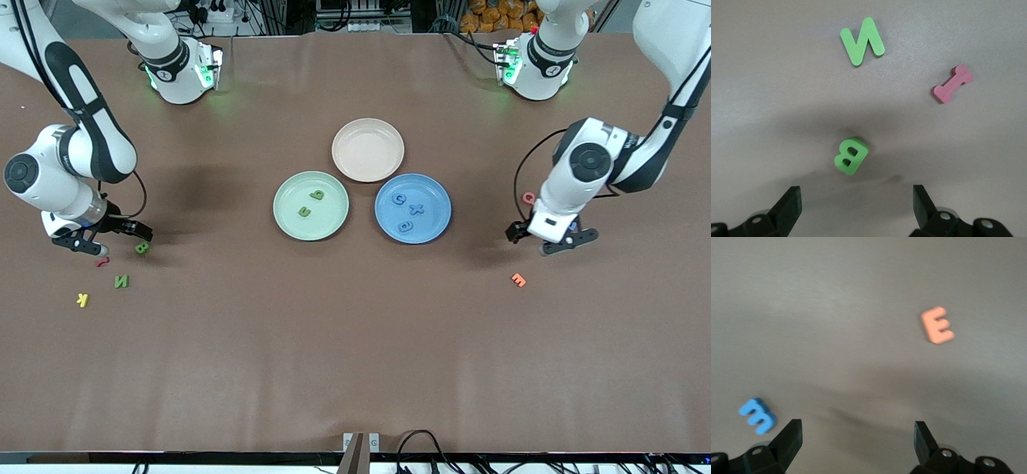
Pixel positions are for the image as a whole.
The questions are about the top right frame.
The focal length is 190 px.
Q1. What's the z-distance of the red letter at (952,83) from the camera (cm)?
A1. 15.6 cm

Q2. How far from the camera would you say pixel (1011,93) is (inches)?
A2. 6.4 in

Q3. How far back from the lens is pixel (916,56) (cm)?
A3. 16.2 cm

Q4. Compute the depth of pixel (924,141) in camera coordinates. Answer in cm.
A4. 17.4 cm

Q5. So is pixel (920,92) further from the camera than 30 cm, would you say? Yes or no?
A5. no

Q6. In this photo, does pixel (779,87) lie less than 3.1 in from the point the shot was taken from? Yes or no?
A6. no

